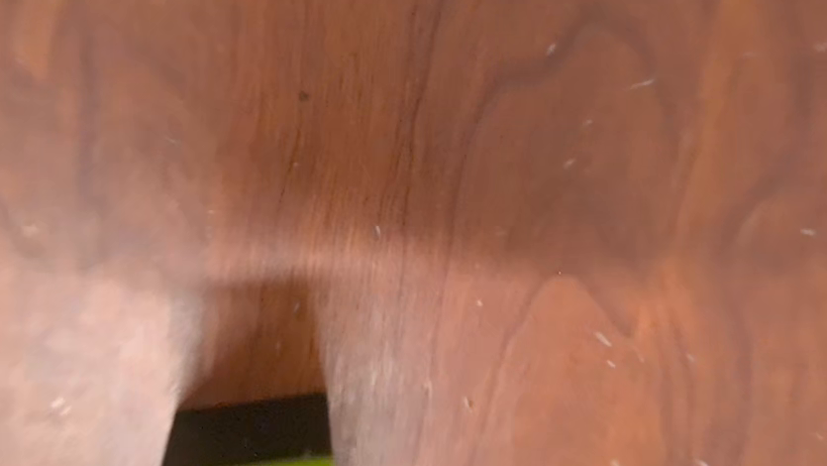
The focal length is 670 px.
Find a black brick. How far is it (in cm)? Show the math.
Pixel: (248, 434)
Edge pixels: (167, 446), (327, 422)
Size in pixels = √((327 − 167)² + (446 − 422)²) = 162 px
True size ≈ 3.1 cm
Depth = focal length × true size / size in pixels = 670 × 3.1 / 162 = 12.8 cm
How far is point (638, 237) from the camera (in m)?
0.127
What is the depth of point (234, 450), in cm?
12.1
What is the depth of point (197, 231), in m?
0.125
